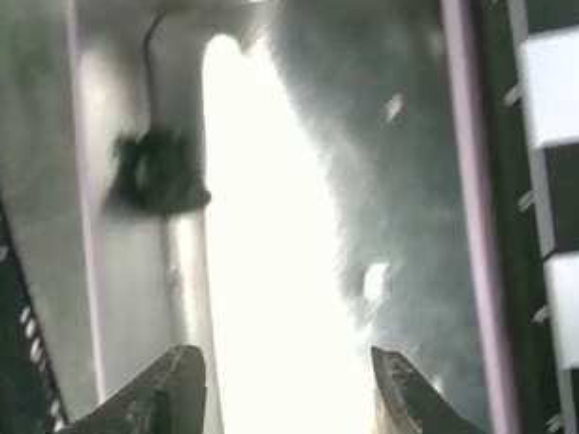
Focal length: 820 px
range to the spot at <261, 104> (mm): 283
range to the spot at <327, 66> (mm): 277
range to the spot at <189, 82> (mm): 294
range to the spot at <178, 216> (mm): 292
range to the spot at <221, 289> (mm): 283
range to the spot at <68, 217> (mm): 308
